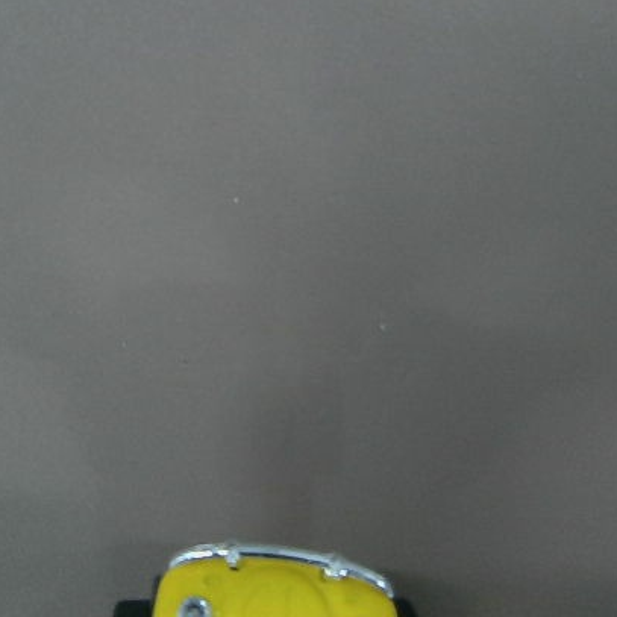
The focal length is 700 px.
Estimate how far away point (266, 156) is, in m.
0.176
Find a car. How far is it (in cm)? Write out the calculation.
Pixel: (209, 579)
Edges: (158, 579), (387, 579)
Size in the image = 387 − 158 = 229 px
Actual size ≈ 4.7 cm
Depth = focal length × actual size ÷ size in the image = 700 × 4.7 ÷ 229 = 14.4 cm
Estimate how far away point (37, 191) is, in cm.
17.7
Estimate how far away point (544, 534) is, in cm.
18.3
